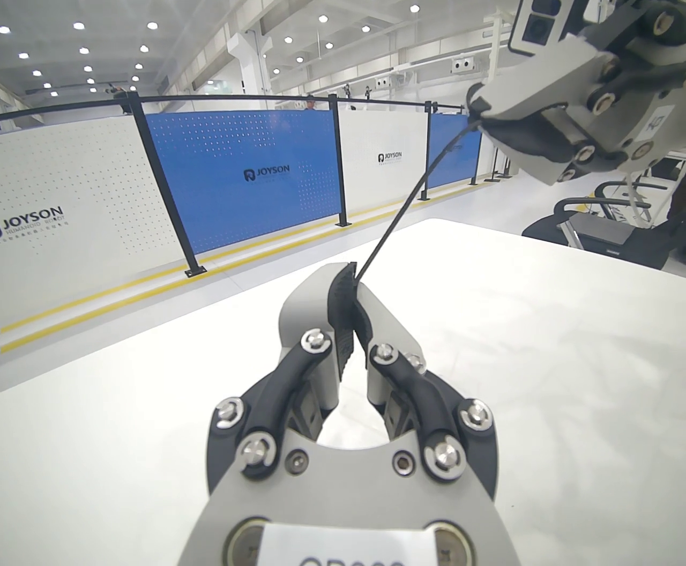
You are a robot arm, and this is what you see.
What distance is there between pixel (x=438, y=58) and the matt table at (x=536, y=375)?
615.2 cm.
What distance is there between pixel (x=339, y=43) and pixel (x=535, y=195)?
470.9 cm.
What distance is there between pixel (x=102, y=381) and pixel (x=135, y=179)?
184.3 cm.
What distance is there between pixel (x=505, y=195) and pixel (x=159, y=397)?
397.6 cm.
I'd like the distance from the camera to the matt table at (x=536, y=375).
26.5 cm.
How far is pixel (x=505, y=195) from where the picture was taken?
329.1 cm.
